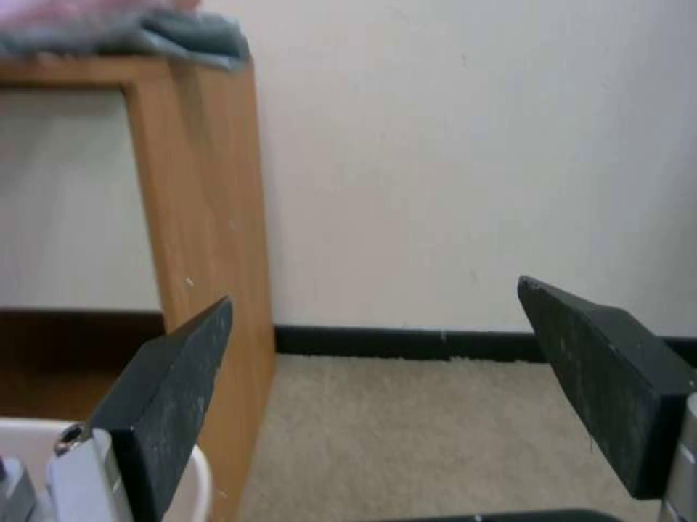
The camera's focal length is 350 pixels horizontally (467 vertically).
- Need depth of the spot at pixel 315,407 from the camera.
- I'd estimate 26.2 inches.
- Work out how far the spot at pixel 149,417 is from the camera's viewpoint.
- Approximately 3.1 inches.
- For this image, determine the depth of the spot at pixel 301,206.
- Approximately 27.4 inches.
